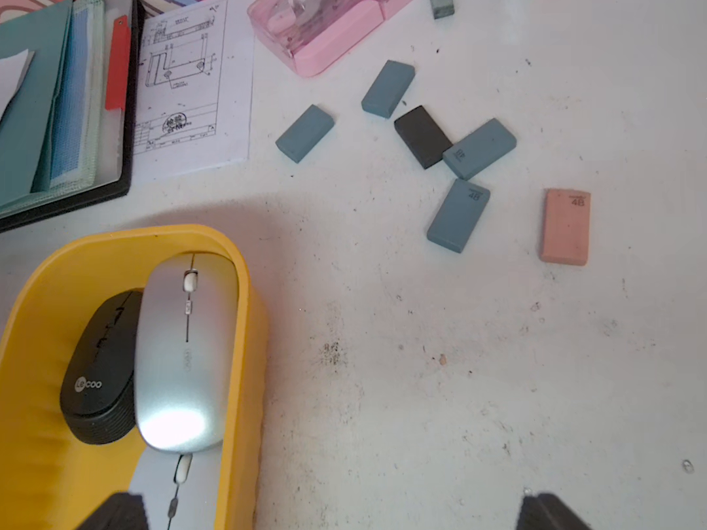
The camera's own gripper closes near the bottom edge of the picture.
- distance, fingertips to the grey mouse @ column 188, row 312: 19.0cm.
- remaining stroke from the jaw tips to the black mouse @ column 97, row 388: 16.1cm.
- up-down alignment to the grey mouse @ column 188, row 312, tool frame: 5.0cm down.
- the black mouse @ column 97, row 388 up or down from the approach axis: Down.
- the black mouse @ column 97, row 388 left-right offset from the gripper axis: 16.2cm left.
